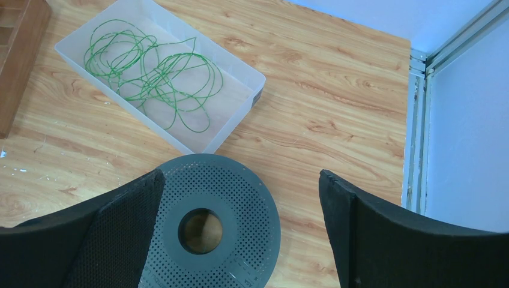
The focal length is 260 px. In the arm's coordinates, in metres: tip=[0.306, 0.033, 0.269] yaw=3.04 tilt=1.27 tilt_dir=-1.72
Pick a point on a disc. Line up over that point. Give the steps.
Disc: pixel (239, 198)
Spot straight below the gripper: (227, 216)
Error right in the picture: about 0.015 m
Error up in the picture: about 0.023 m
Picture right, in the arm's axes = (cos(yaw), sin(yaw)) = (cos(3.04), sin(3.04)) = (-0.995, 0.101)
Picture up, in the arm's axes = (-sin(yaw), cos(yaw)) = (-0.101, -0.995)
Move = error right * picture right + error up * picture up = 0.015 * (-0.995, 0.101) + 0.023 * (-0.101, -0.995) = (-0.017, -0.021) m
Target = tip + move = (0.306, 0.033) + (-0.017, -0.021) = (0.289, 0.012) m
Length of the move = sqrt((-0.017)^2 + (-0.021)^2) = 0.027 m
Lined up before the move (within 0.02 m)? 0.027 >= 0.02, so no
